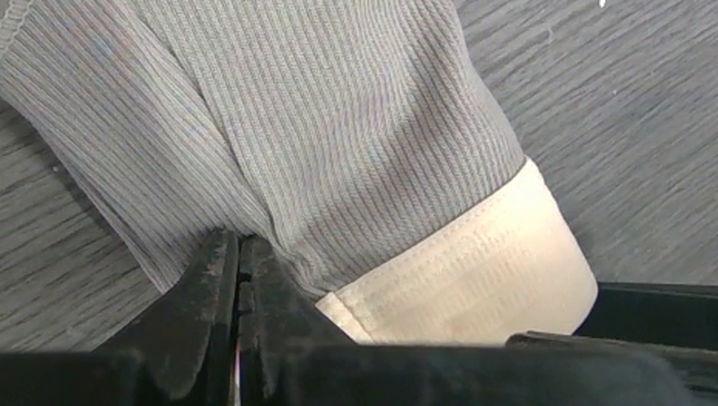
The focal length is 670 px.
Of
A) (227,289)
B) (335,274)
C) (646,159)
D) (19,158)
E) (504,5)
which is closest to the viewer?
(227,289)

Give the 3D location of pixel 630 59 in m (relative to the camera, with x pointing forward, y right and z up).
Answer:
(0.199, 0.075, 0.041)

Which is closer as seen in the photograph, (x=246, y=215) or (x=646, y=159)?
(x=246, y=215)

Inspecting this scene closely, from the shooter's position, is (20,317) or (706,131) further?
(706,131)

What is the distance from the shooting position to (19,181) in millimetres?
125

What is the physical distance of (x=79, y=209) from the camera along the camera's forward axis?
0.13 meters

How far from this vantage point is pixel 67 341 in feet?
0.45

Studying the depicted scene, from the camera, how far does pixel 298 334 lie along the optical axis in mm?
88

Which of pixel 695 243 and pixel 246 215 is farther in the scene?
pixel 695 243

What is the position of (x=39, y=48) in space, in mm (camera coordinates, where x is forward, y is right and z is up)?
(110, -57, 27)

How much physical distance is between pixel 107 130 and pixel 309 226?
47 mm

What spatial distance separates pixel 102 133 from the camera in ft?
0.40

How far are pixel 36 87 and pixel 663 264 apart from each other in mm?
192

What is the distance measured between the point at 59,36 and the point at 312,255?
6.8 centimetres

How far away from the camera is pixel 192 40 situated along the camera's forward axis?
4.67 inches

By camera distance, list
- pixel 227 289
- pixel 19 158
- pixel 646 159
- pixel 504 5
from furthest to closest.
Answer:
pixel 646 159 > pixel 504 5 > pixel 19 158 > pixel 227 289

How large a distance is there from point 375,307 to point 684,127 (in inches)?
4.92

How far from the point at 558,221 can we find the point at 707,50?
0.310 feet

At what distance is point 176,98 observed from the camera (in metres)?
0.12

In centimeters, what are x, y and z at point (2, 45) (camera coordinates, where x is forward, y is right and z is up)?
(10.7, -6.2, 2.8)

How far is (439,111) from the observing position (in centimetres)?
14.6

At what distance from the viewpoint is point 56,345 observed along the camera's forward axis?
13.7cm

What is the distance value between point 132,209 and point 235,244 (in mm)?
22
